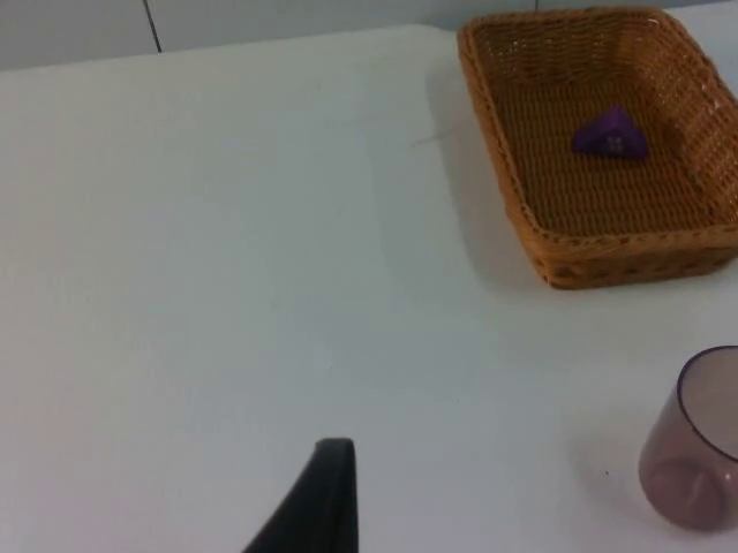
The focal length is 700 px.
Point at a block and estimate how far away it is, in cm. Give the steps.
Location: (610, 135)
Edge pixels: (577, 129), (645, 135)
Span in the image = √((645 - 577)² + (135 - 129)²) = 68 px
Actual span ≈ 5.5 cm
Depth = focal length × actual span / span in the image = 700 × 5.5 / 68 = 56.6 cm
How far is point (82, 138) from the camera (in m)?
0.652
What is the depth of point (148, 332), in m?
0.503
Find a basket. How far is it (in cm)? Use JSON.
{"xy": [623, 247], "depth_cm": 46.2}
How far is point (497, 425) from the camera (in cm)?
44.8
